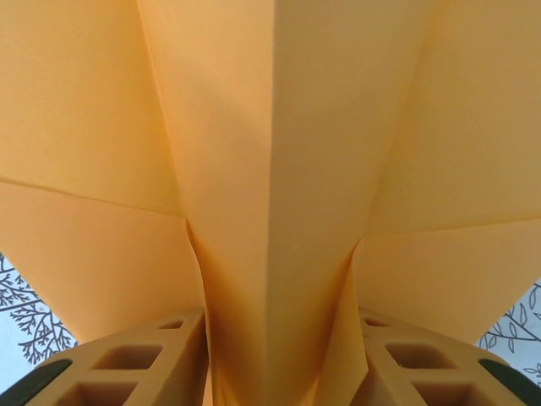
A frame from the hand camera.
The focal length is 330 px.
Query: How far away does the point at 401,177 sit from the point where this was shot, in cm? Answer in a sentence.
Result: I'd say 7.7 centimetres.
Query: If I'm looking through this camera, how far away is the point at 120,265, in cm? Tell me briefly.
Result: Approximately 8.1 centimetres.
Query: How much distance separates the camera from the point at 17,167, in cm? Tell me briefly.
Result: Roughly 7.0 centimetres from the viewpoint.
Query: Work out which of the point at 70,228 and the point at 50,345 is closer to the camera. Tell me briefly.
Result: Closer: the point at 70,228
Query: Tell me how far into the scene the point at 243,278 sits, measured from the camera. Measure in cm. Answer in a sentence.
Result: It's about 7.3 centimetres away.
Query: How far is the point at 205,355 from me, looking through this camera, in cm? Tell me briefly.
Result: Roughly 9.0 centimetres.
Query: Report the point-to-point distance between the point at 401,177 and the point at 17,167. Measure in cm. Answer in a sentence.
Result: My estimate is 8.4 centimetres.
